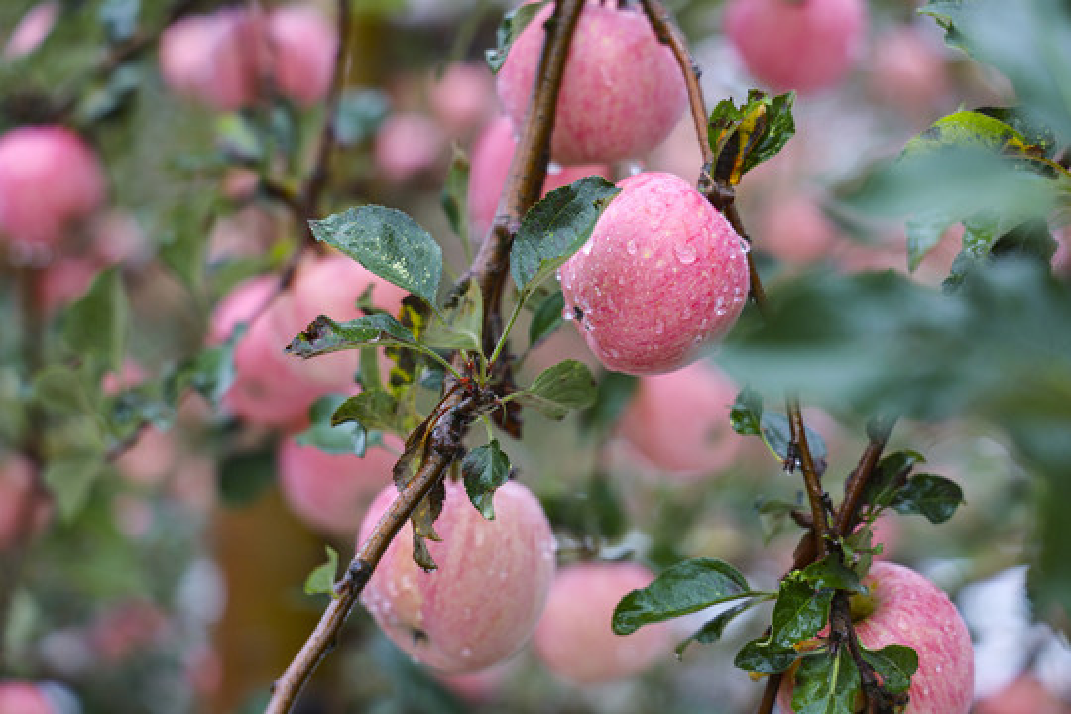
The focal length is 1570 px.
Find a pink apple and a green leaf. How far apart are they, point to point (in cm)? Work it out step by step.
Pink apple: pixel (655, 276), depth ≈ 63.0 cm
Green leaf: pixel (679, 594), depth ≈ 64.9 cm
Difference in the image plane ≈ 13.0 cm
Depth difference = 64.9 - 63.0 = 1.9 cm
Distance = sqrt(difference in the image plane^2 + depth difference^2) = sqrt(13.0^2 + 1.9^2) = 13.1 cm
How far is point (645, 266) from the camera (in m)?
0.631
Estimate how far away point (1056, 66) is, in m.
0.474
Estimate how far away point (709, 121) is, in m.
0.634
